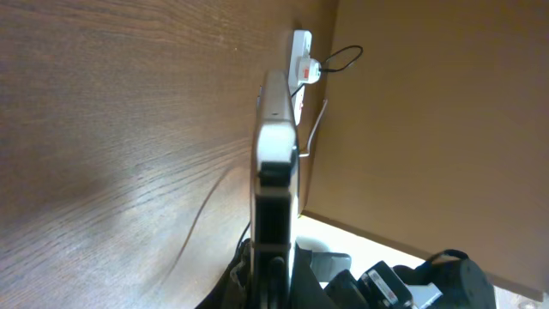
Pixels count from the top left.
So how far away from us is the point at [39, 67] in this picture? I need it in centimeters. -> 17.9
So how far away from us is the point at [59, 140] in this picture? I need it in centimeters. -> 19.9
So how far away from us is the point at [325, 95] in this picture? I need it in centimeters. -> 98.4
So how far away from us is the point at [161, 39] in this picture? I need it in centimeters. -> 26.6
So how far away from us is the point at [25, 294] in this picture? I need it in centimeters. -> 20.0
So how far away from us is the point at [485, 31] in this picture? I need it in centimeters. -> 76.4
